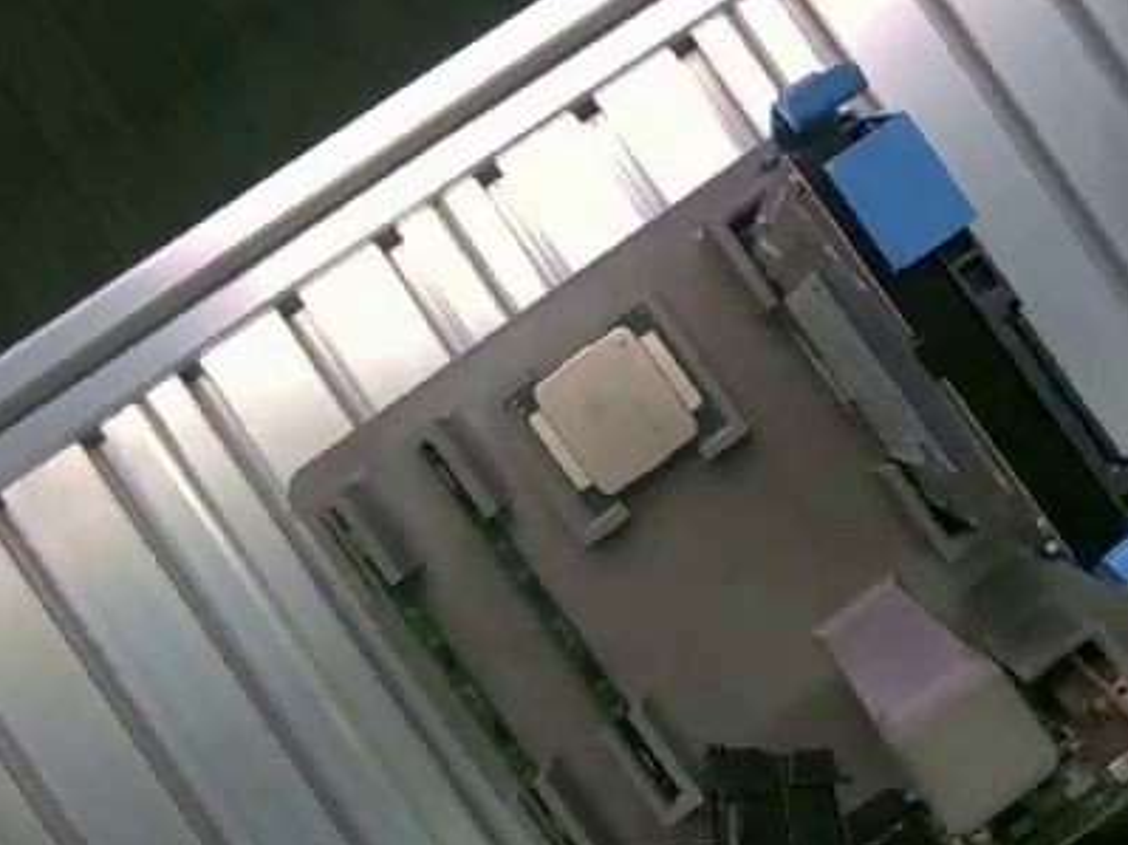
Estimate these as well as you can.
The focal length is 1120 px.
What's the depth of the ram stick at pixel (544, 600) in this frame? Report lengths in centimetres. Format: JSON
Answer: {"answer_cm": 36.2}
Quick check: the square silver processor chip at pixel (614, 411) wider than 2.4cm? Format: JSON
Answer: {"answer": true}
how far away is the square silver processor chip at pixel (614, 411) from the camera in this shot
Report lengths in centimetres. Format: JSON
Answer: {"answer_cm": 35.3}
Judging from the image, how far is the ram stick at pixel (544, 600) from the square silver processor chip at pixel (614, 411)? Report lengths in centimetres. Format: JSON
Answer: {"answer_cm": 6.7}
